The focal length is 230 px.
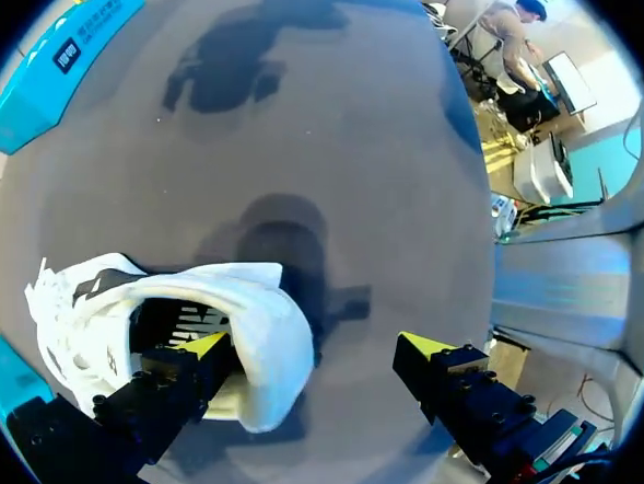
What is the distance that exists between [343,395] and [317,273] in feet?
0.400

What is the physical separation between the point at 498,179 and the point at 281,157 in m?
1.723

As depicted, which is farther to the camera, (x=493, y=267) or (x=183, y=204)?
(x=493, y=267)

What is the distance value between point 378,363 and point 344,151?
201 millimetres

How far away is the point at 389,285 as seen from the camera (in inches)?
7.90

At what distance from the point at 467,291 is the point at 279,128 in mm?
259

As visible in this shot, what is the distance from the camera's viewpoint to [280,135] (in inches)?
7.63

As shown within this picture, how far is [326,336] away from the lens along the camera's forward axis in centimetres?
18.6

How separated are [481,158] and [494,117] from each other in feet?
6.273

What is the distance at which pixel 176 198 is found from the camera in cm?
17.1

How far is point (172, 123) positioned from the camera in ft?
0.572

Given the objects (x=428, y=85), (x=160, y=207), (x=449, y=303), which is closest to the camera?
(x=160, y=207)

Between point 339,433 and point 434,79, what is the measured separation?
0.460 meters

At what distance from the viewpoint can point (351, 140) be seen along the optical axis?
8.13 inches

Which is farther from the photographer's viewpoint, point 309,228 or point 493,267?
point 493,267

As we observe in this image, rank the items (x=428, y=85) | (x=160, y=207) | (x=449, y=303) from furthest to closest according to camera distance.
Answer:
1. (x=428, y=85)
2. (x=449, y=303)
3. (x=160, y=207)

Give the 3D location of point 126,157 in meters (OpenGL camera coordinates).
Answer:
(-0.199, 0.089, -0.161)

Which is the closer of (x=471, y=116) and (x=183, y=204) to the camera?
(x=183, y=204)

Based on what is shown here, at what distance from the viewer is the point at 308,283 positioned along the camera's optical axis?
0.615 feet

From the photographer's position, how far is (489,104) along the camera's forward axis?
3.697ft

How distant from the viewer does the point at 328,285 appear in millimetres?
190

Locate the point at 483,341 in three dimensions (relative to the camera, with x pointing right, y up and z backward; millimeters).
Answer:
(206, -123, -220)

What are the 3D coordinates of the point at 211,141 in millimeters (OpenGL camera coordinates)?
(-101, 93, -181)
